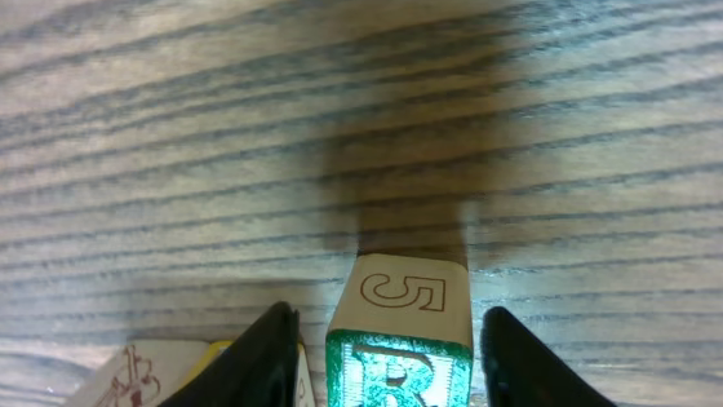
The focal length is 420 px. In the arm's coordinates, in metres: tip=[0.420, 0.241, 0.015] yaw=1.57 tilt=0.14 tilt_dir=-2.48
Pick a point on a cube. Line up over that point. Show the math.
Cube: at (398, 344)
Spot straight below the gripper: (400, 326)
Gap right in the image ≈ 0.000 m
Gap up in the image ≈ 0.003 m
Image right, in the arm's axes = (cos(yaw), sin(yaw)) = (cos(1.57), sin(1.57)) = (0.001, 1.000)
Image up, in the arm's axes = (-sin(yaw), cos(yaw)) = (-1.000, 0.001)
Move = gap right · image right + gap up · image up = 0.000 · (0.001, 1.000) + 0.003 · (-1.000, 0.001) = (-0.003, 0.000) m
Target = tip + move = (0.420, 0.241) + (-0.003, 0.000) = (0.417, 0.241) m
Length of the move = √((-0.003)² + 0.000²) = 0.003 m
Lined up before moving (within 0.02 m)? 0.003 < 0.02, so yes
